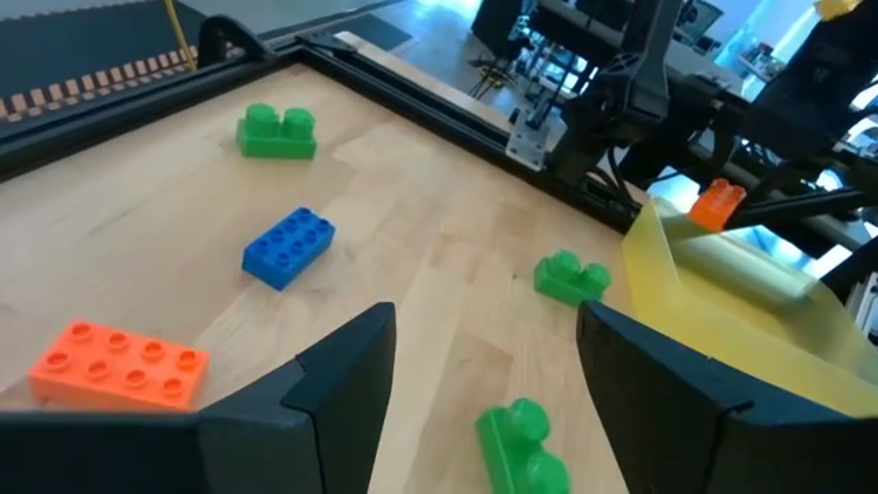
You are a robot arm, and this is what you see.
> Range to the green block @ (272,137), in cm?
Roughly 38.4 centimeters.
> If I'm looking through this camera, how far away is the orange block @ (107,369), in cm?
The orange block @ (107,369) sits about 20.0 centimeters away.
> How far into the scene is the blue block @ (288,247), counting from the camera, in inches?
It's roughly 11.9 inches from the lens.
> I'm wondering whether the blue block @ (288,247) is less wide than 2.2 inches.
yes
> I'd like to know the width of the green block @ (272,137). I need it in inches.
Around 1.4 inches, I'd say.
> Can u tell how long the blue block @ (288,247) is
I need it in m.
around 0.063 meters
